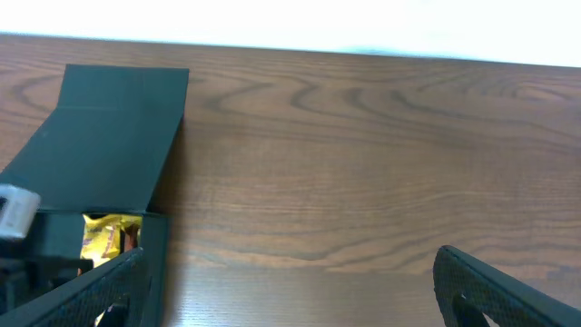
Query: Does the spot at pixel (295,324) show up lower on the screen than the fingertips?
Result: yes
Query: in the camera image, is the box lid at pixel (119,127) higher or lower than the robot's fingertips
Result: higher
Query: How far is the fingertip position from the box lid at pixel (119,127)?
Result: about 43.2 cm
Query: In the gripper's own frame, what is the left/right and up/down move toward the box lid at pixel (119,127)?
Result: left 25.3 cm and down 6.3 cm
